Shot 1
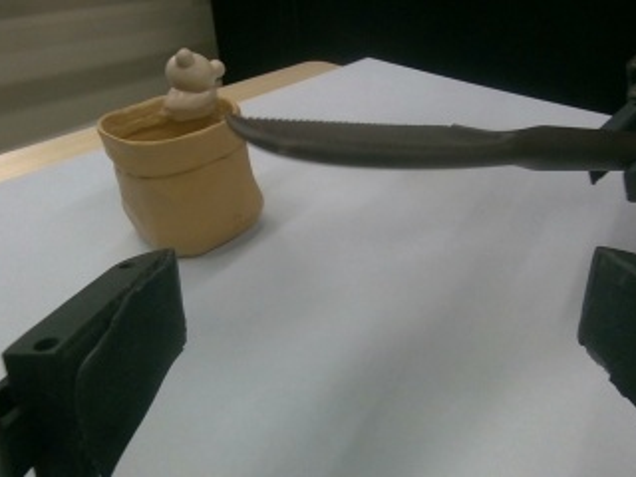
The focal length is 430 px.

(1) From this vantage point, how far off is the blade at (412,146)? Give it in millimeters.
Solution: roughly 136 mm
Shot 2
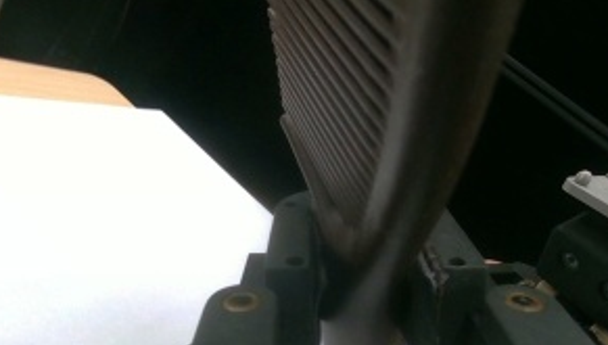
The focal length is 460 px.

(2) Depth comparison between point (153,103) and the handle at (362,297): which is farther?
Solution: point (153,103)
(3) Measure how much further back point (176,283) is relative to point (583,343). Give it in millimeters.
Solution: roughly 262 mm
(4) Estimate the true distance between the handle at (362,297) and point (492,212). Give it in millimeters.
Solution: roughly 973 mm
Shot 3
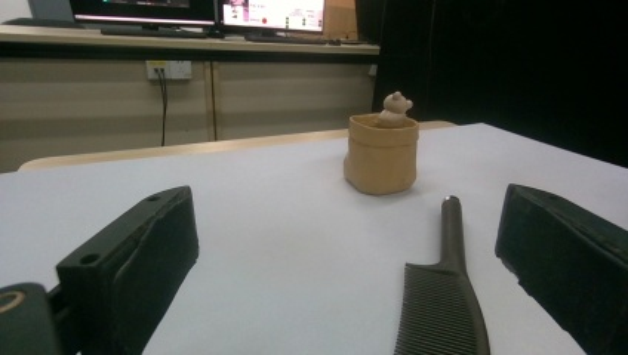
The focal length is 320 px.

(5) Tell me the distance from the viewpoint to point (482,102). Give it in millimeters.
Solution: roughly 1301 mm
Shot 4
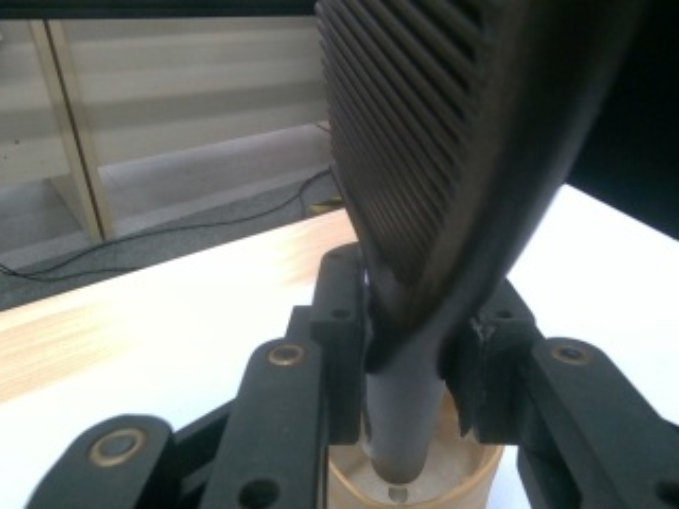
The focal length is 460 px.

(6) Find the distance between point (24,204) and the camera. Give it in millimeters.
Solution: roughly 1428 mm
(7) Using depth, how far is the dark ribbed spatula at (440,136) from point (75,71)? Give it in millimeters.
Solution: roughly 1346 mm
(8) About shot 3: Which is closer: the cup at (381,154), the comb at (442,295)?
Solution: the comb
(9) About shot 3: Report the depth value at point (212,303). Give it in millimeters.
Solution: roughly 210 mm
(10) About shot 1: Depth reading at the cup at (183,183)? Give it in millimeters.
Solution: roughly 233 mm
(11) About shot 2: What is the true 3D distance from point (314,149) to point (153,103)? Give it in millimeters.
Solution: roughly 1315 mm
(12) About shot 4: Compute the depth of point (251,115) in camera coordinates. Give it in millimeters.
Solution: roughly 1515 mm
